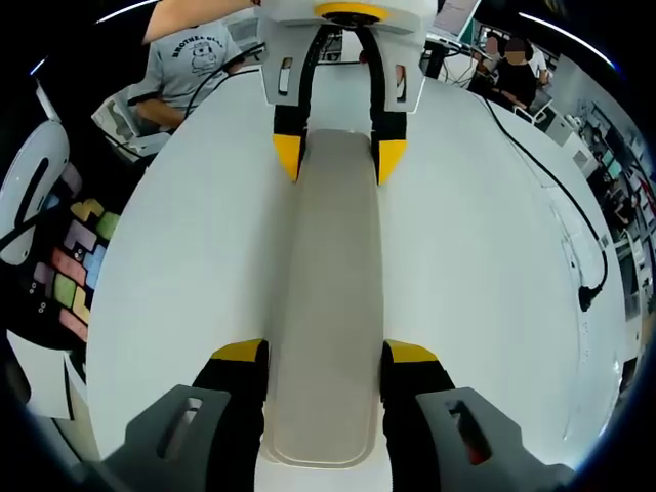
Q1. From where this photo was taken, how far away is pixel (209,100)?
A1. 28.0 cm

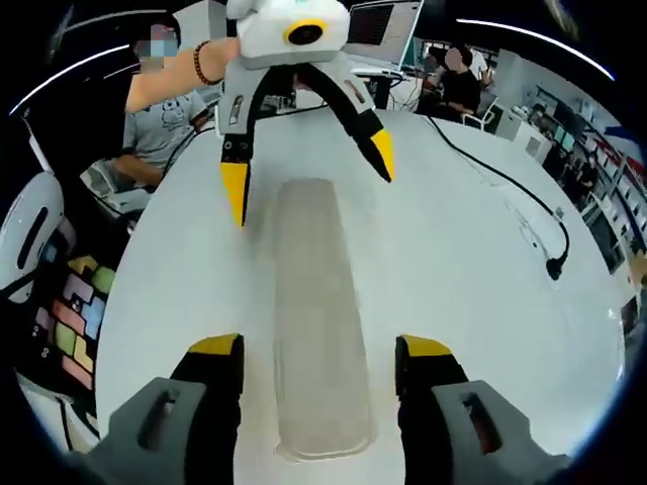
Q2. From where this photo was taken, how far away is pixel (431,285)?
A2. 17.3 cm

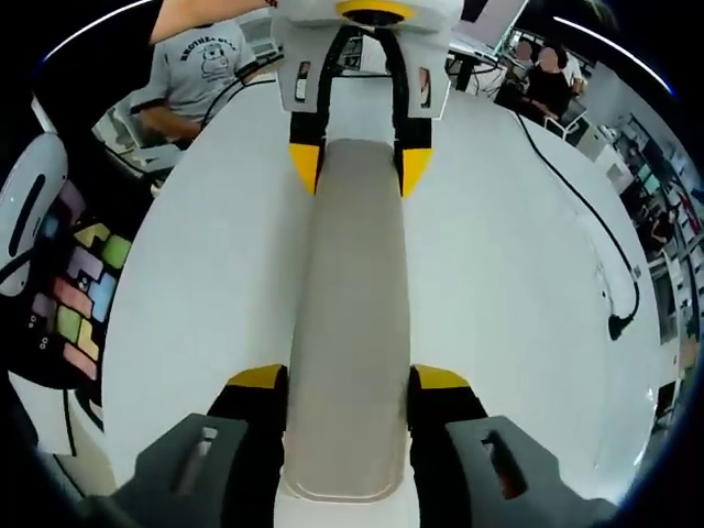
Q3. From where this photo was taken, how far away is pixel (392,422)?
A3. 7.7 cm

